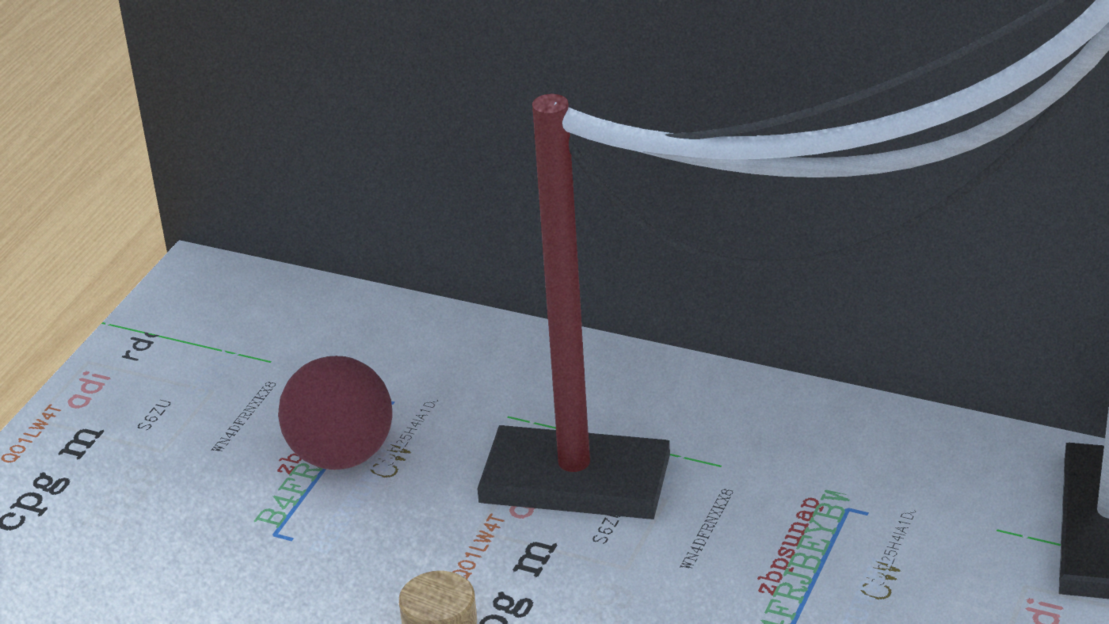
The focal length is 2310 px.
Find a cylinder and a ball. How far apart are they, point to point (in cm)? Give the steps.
Cylinder: at (438, 599), depth ≈ 123.9 cm
Ball: at (335, 412), depth ≈ 131.9 cm
Offset in the image plane ≈ 11.5 cm
Depth offset = 131.9 - 123.9 = 8.0 cm
Straight-line distance = √(offset in the image plane² + depth offset²) = √(11.5² + 8.0²) = 14.0 cm
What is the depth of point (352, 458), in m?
1.334
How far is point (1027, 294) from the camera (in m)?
1.309
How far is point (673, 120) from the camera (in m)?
1.338
